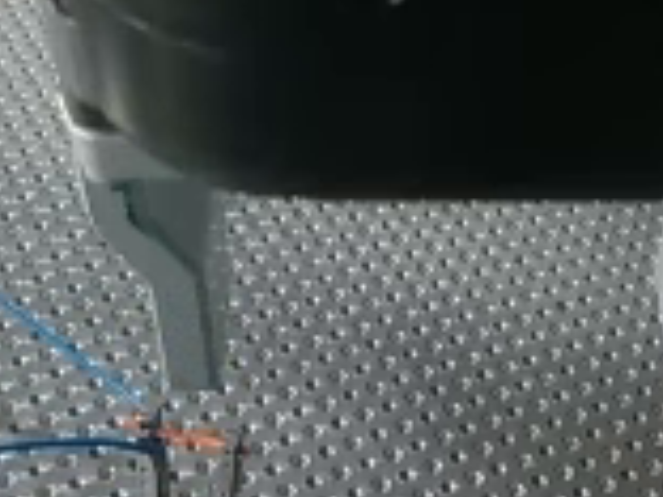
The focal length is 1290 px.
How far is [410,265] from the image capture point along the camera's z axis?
2.375 ft

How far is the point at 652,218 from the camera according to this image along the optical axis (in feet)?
2.544

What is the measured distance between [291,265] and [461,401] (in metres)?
0.132

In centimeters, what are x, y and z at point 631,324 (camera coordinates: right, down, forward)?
(16.3, 4.2, 70.0)

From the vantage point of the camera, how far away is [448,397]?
64.6 centimetres

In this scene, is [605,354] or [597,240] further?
[597,240]

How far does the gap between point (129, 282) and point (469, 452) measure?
207 millimetres

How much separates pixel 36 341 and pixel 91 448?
82mm

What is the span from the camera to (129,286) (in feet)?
2.271

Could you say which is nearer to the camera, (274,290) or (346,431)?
(346,431)

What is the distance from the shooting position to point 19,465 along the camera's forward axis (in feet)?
1.940

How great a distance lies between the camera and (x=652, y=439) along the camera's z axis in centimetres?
63.5

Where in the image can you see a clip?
(189, 477)

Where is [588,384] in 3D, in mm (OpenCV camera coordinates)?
(133, 70, 662)

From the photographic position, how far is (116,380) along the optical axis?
2.051 feet

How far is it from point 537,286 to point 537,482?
0.472 feet

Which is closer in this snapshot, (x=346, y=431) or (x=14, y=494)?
(x=14, y=494)

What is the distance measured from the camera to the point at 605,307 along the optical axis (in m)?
0.708
